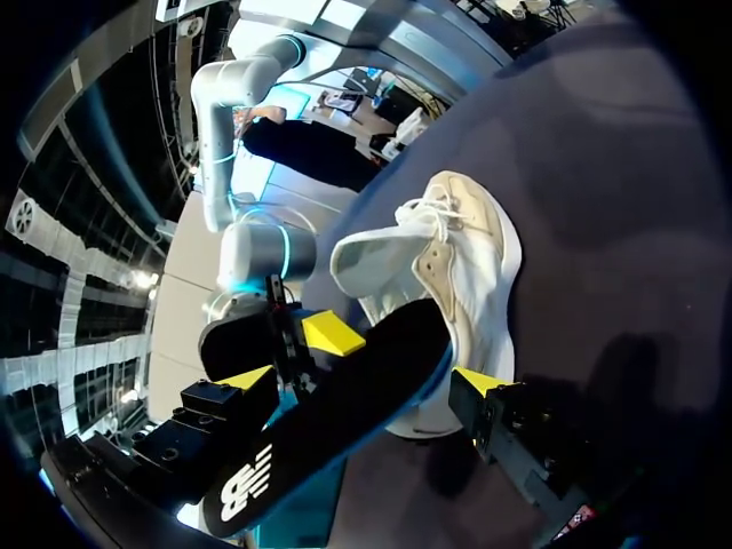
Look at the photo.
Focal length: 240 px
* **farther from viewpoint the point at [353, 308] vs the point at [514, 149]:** the point at [353, 308]
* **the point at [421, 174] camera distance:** 424 mm
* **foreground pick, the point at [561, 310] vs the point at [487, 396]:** the point at [487, 396]
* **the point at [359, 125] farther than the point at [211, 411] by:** 2571 mm
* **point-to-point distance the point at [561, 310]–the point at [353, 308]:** 399 mm
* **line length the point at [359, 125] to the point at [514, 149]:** 3017 mm
